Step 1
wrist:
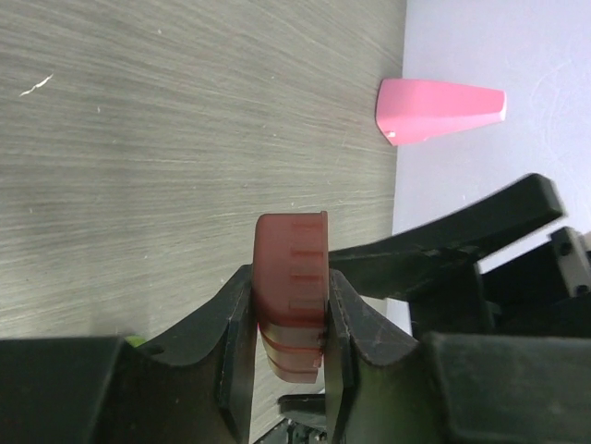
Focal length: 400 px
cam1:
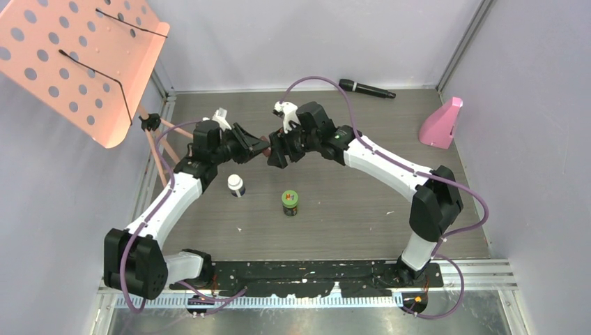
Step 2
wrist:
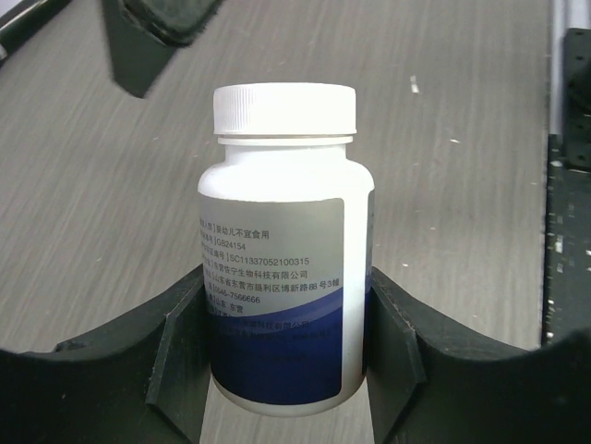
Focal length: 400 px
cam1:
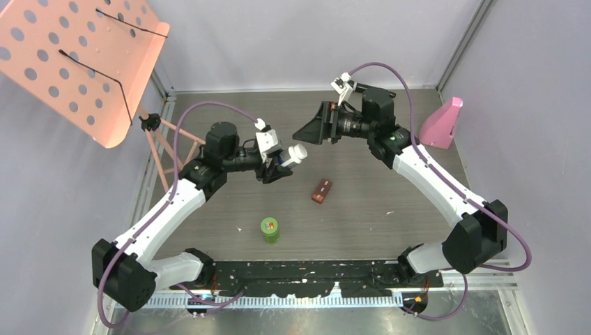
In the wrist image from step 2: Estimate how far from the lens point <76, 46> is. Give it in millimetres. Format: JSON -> {"value_mm": 544}
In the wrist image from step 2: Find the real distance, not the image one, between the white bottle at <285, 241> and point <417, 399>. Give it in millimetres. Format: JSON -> {"value_mm": 44}
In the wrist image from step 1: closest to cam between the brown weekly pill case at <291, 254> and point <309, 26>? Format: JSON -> {"value": "brown weekly pill case at <291, 254>"}
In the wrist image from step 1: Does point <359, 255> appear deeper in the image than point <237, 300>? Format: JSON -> {"value": true}
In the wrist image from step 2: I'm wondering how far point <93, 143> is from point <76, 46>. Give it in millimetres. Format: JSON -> {"value_mm": 170}
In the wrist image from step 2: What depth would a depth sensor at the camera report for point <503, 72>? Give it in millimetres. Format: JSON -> {"value_mm": 482}
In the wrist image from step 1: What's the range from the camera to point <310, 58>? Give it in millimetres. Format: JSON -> {"value_mm": 516}
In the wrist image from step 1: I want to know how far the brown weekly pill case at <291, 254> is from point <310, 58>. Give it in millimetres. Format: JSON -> {"value_mm": 453}
